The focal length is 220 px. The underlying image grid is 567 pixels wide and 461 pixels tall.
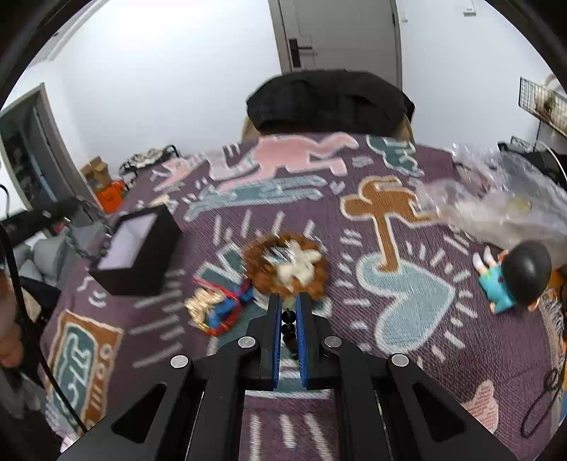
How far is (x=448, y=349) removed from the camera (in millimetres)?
141

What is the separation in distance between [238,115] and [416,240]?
5.400ft

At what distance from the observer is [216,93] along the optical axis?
1.296 metres

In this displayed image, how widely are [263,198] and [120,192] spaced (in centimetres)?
237.3

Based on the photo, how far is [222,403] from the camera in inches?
1.94

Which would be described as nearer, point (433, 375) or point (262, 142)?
point (433, 375)

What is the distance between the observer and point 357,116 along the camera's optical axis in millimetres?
484

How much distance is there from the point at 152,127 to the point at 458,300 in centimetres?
215.5

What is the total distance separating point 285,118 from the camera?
528mm

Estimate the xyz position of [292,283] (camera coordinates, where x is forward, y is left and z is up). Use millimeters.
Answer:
(195, -5, -36)

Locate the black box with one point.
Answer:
(136,248)

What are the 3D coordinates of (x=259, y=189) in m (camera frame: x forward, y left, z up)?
(0.351, 0.045, 0.091)

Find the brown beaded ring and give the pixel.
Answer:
[284,264]

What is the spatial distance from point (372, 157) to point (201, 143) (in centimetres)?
167.5

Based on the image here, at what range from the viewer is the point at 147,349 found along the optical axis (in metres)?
0.183

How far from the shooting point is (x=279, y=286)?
7.55 inches

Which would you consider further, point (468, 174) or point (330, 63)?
point (330, 63)

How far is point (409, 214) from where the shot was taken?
263mm

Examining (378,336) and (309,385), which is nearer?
(309,385)

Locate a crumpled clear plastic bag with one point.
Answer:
(496, 199)

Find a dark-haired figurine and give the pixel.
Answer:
(514, 277)
